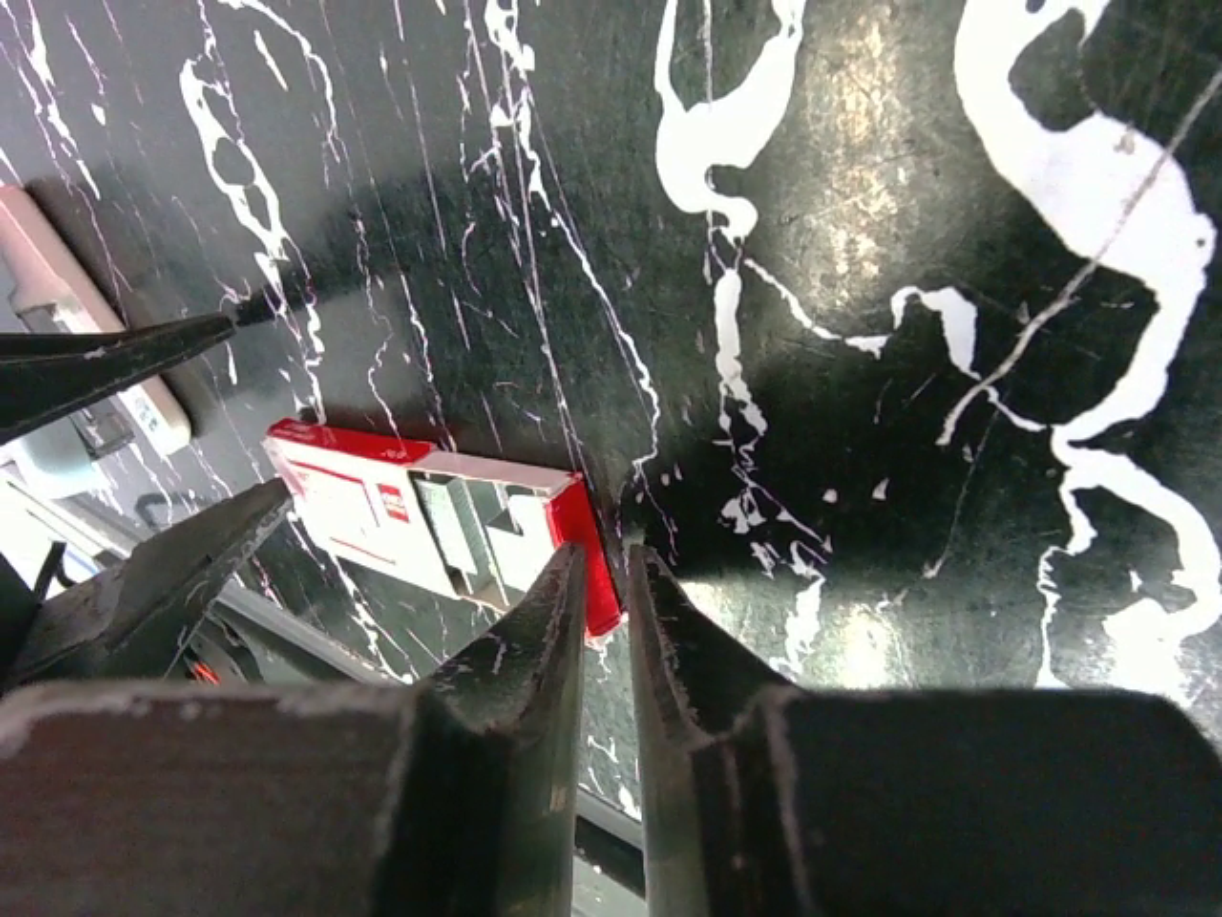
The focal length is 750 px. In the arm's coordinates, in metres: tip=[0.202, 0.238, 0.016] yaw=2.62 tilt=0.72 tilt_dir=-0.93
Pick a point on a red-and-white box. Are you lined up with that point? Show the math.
Red-and-white box: pixel (464, 526)
Where the gripper would land if it went straight down: (626, 550)
Offset right in the image ≈ -0.037 m
Offset up in the image ≈ -0.005 m (measured in the arm's xy plane; from this camera angle, the point appears above the landing spot)
Image right, in the arm's axes = (cos(yaw), sin(yaw)) = (cos(2.62), sin(2.62)) = (-0.867, 0.498)
Image up, in the arm's axes = (-sin(yaw), cos(yaw)) = (-0.498, -0.867)
Move = offset right · image right + offset up · image up = -0.037 · (-0.867, 0.498) + (-0.005) · (-0.498, -0.867) = (0.035, -0.014) m
New position = tip + move = (0.202, 0.238) + (0.035, -0.014) = (0.237, 0.224) m
Length of the move = √(0.035² + (-0.014)²) = 0.038 m
Lined up (within 0.02 m)? 0.038 ≥ 0.02, so no
